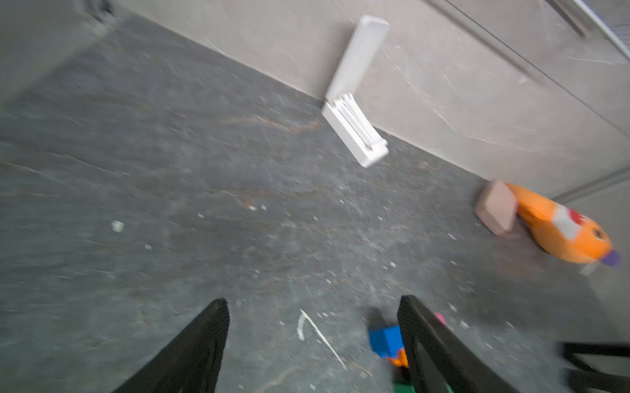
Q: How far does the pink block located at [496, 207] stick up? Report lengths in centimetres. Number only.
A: 3.0
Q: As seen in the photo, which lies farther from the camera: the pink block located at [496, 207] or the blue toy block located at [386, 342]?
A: pink block
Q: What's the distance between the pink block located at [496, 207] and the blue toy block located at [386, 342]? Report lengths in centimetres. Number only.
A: 43.0
